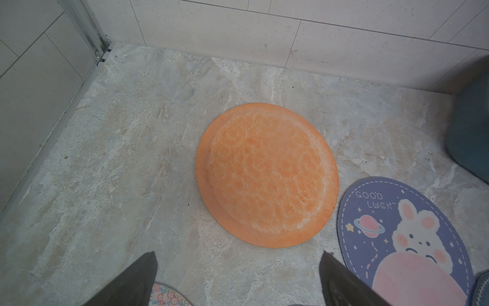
> If the goal is to get the blue cartoon coaster seen at (405,252) nearer the photo's vertical midline, should I tap its left or right side?
Options: left | right
right
> Would a gripper entering from the left border of the photo reach the blue cartoon coaster seen at (405,252) sooner than one entering from the right border?
Options: no | yes
no
